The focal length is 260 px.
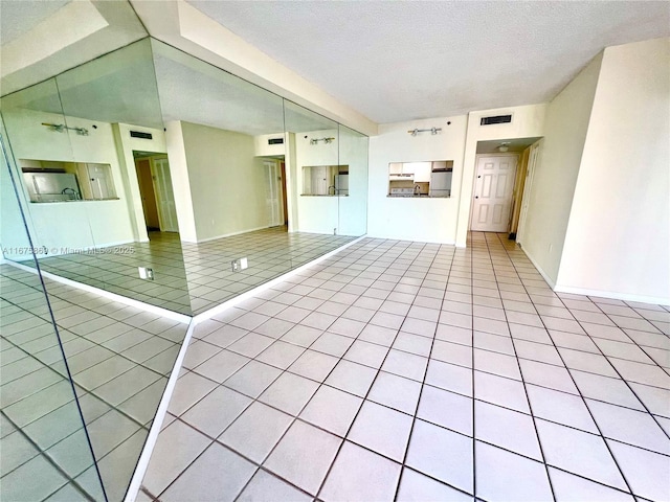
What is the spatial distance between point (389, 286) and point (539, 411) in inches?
78.6

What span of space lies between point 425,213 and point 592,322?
11.8 feet

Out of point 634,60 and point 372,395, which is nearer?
point 372,395

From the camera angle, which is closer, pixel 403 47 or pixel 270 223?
pixel 403 47

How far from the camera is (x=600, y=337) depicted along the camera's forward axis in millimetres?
2188

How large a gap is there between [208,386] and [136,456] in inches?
18.9

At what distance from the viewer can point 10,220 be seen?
2.47 metres

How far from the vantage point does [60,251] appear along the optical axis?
2621mm

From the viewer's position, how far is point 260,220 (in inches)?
272

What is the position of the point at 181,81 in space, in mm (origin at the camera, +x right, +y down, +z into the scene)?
(-1849, -2051, 3109)

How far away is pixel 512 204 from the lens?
6379 mm

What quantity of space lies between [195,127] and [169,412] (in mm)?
5213

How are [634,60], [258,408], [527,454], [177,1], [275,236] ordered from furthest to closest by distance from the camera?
[275,236] > [634,60] > [177,1] > [258,408] > [527,454]

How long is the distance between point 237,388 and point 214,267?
8.89ft

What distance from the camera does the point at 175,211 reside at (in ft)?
8.57

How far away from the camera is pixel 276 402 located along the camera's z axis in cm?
154

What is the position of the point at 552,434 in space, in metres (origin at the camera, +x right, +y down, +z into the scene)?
(1.12, 0.94, 1.33)

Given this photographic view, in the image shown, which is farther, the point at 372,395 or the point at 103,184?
the point at 103,184

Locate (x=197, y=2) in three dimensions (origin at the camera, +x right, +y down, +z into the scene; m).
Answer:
(-0.99, -1.79, 1.86)

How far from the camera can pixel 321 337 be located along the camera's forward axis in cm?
221

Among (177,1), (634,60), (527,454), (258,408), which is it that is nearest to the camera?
(527,454)

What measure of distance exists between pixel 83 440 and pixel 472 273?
419 cm

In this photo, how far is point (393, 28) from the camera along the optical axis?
87.7 inches
